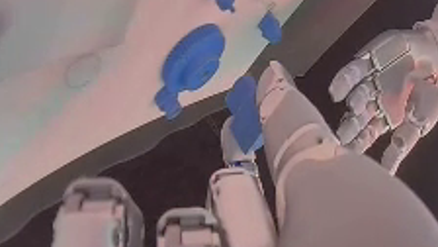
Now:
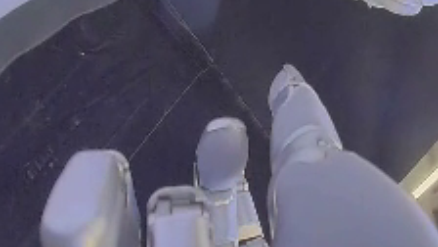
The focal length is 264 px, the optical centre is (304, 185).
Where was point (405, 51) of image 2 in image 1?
[433, 176]
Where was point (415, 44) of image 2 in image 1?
out of view
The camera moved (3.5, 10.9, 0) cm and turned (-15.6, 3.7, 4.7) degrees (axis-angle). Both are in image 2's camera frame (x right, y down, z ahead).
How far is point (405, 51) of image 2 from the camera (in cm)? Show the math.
Match in image 1: (433, 176)
Lens distortion: too large to triangulate
Depth by eye ≈ 111.6 cm
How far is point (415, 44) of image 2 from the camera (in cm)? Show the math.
Match in image 1: out of view, so can't triangulate
Depth by eye ≈ 110.4 cm
